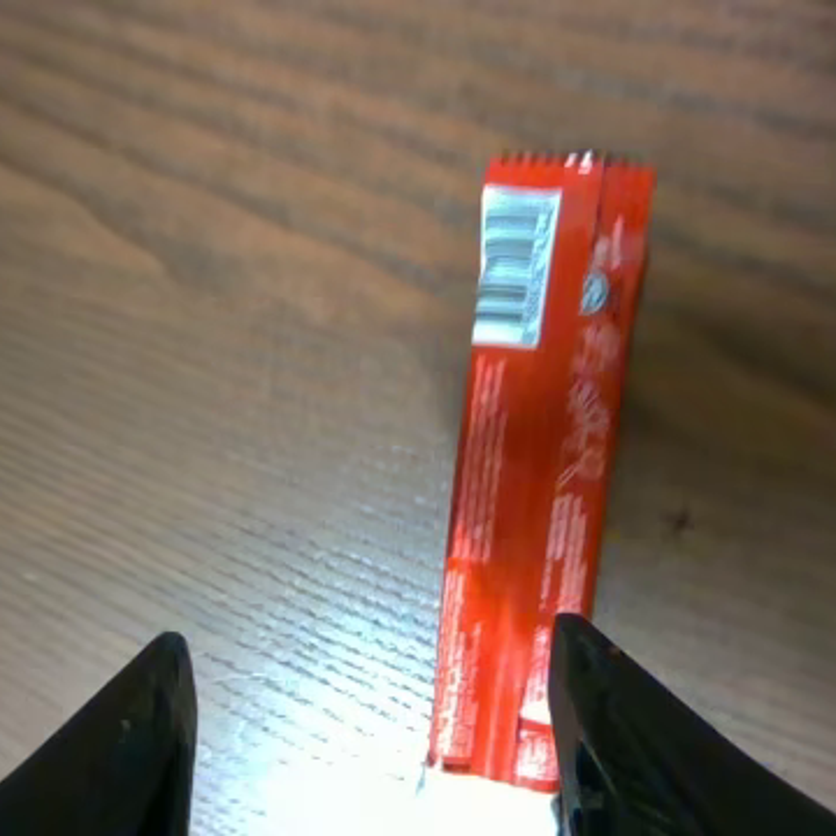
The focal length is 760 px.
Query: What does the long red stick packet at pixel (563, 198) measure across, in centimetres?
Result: 2.9cm.
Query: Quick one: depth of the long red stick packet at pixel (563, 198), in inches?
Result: 5.9in.
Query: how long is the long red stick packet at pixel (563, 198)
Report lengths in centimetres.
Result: 12.8cm.
